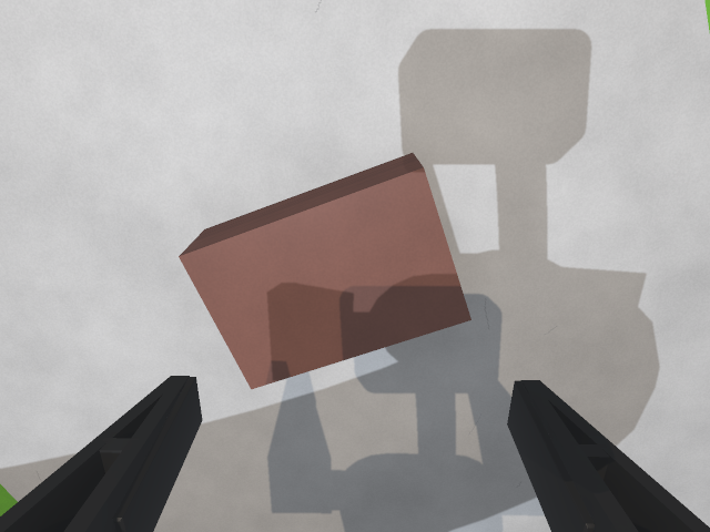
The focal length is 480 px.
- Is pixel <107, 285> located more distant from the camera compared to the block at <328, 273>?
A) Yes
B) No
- A
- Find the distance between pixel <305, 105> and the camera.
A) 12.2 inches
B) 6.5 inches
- B
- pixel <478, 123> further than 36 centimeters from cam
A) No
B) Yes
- A
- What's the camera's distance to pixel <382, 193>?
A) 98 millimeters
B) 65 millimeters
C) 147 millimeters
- C
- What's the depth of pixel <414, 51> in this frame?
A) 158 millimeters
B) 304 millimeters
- A
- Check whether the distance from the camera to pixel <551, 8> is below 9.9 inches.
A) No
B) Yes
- B
